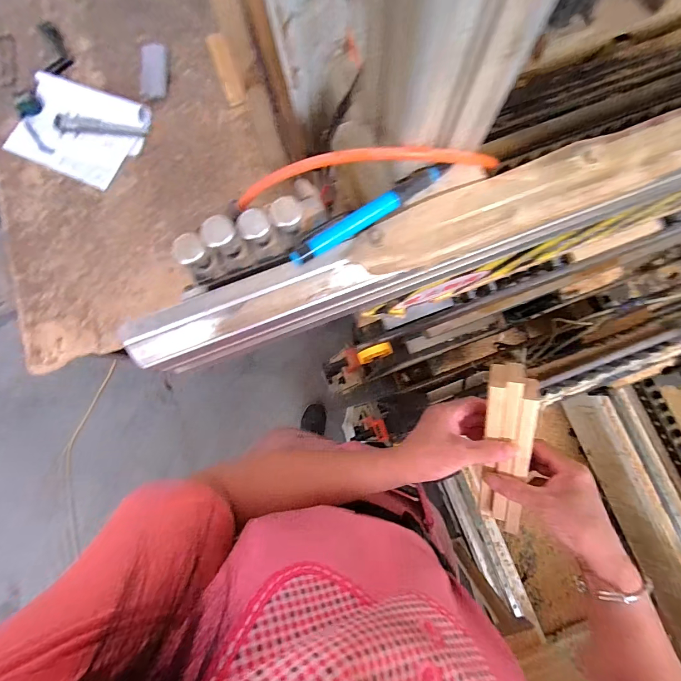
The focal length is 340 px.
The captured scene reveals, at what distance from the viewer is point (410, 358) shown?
96.7cm

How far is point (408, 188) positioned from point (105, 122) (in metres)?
1.021

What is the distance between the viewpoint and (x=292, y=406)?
140.0 centimetres

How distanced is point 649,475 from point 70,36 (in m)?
2.083

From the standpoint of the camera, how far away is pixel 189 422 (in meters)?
1.389

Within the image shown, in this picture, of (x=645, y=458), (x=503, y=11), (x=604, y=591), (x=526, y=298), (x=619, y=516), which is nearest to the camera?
(x=503, y=11)

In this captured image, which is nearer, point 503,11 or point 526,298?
point 503,11

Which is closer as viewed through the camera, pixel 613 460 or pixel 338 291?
pixel 338 291

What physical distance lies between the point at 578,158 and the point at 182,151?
0.936m

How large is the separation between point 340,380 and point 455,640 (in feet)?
3.230

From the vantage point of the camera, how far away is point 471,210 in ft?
0.759

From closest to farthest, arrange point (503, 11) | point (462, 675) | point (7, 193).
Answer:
point (503, 11) → point (462, 675) → point (7, 193)

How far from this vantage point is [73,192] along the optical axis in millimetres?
868

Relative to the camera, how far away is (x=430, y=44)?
5.72 inches

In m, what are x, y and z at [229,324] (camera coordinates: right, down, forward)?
(-0.076, -0.011, 0.235)

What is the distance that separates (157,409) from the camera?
139.1cm

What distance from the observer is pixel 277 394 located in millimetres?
1412

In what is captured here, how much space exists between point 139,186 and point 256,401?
0.870 m

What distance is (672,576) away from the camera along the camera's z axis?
102.7 cm

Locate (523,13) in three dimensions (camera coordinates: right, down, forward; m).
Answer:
(0.079, -0.140, 0.147)

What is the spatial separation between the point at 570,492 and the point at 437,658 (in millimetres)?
225

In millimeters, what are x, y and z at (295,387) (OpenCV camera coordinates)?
(-185, 192, 1396)

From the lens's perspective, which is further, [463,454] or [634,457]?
[634,457]
